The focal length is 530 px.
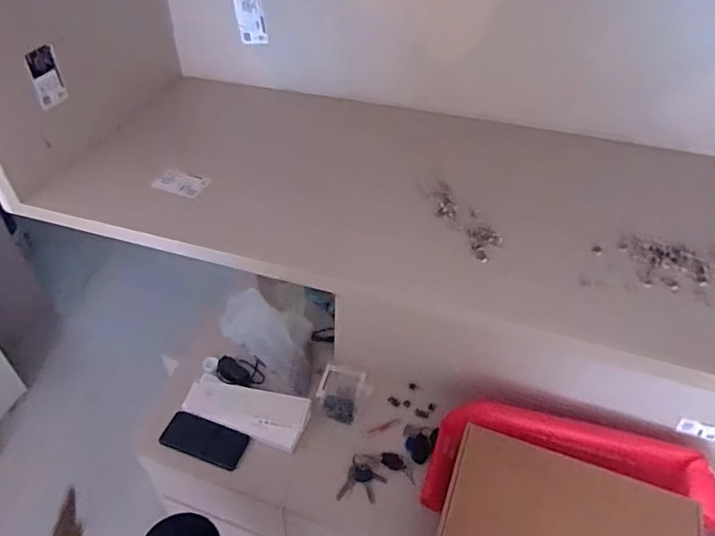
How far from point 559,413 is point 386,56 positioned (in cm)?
68.9

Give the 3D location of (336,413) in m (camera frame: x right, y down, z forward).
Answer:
(-0.044, 0.288, 1.019)

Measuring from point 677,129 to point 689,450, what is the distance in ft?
1.759

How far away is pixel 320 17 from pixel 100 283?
1925 millimetres

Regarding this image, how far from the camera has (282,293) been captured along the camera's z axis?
117.1 centimetres

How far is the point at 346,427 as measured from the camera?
1.011m

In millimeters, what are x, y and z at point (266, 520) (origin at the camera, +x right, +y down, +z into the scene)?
(-181, 503, 997)

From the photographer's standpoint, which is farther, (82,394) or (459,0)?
(82,394)

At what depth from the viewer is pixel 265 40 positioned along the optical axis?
0.750 m

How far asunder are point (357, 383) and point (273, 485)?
267mm

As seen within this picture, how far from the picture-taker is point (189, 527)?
716 millimetres

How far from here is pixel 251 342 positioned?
105.9cm

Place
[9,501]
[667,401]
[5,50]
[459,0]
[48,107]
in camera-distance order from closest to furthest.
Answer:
1. [5,50]
2. [48,107]
3. [459,0]
4. [667,401]
5. [9,501]

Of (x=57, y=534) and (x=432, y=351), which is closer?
(x=432, y=351)

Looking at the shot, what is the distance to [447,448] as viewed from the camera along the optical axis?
3.030 ft

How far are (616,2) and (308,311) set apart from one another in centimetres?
77.9

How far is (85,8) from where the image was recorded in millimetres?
586

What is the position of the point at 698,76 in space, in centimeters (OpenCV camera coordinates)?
(38.3, -21.3, 65.8)

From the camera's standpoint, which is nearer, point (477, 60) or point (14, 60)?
point (14, 60)

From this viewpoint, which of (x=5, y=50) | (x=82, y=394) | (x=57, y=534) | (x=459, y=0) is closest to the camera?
(x=5, y=50)

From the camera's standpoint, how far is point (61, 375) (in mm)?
2140

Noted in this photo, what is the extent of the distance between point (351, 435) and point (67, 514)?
2.780 ft

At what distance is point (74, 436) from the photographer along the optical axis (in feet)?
6.695
